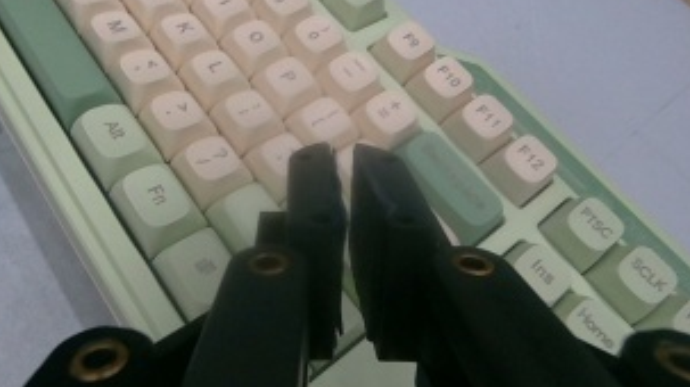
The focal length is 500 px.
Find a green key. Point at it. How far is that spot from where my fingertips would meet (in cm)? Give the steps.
Where the fingertips would meet: pixel (341, 201), depth ≈ 11.2 cm
Green key: pixel (461, 199), depth ≈ 14.5 cm
Ahead = object depth - fingertip depth = 14.5 - 11.2 = 3.3 cm
Right of the fingertips ≈ 3.8 cm
Down from the fingertips ≈ 0.1 cm
Straight-line distance = √(ahead² + right² + down²) = √(3.3² + 3.8² + 0.1²) = 5.0 cm
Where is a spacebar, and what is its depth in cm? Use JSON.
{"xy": [67, 73], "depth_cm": 14.4}
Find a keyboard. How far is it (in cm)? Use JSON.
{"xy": [187, 42], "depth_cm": 15.9}
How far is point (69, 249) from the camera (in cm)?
14.5
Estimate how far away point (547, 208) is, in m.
0.158
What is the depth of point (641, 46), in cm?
28.3
